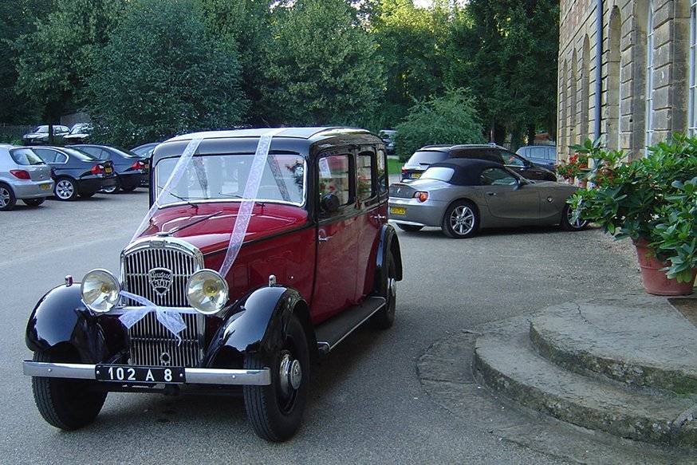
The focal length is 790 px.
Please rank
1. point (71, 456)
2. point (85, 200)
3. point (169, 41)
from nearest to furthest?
point (71, 456) < point (85, 200) < point (169, 41)

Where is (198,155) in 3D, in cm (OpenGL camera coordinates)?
(-123, 64, -655)

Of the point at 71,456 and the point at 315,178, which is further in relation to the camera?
the point at 315,178

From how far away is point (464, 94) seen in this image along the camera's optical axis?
42.8 meters

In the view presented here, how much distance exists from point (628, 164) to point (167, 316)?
500 cm

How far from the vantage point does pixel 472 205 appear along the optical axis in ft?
49.3

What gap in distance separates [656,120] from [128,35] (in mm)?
26388

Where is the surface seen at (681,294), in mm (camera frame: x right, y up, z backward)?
(3159, -590, -7531)

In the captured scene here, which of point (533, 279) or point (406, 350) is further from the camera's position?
point (533, 279)

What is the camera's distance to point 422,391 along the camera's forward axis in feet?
19.5

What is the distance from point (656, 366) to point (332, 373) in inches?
98.8

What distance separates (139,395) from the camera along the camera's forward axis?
19.4 feet

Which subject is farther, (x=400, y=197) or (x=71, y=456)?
(x=400, y=197)

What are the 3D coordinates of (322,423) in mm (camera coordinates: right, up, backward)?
(-172, -1269, -5266)

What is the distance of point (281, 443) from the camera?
16.0 ft

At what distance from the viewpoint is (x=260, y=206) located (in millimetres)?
6223

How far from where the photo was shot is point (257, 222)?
5820mm

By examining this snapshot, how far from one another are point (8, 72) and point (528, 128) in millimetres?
31020

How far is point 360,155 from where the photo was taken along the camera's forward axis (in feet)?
25.5

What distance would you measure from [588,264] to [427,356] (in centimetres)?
566

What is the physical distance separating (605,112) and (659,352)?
13516 millimetres

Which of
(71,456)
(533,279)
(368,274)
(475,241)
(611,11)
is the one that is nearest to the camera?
(71,456)

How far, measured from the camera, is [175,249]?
5074mm
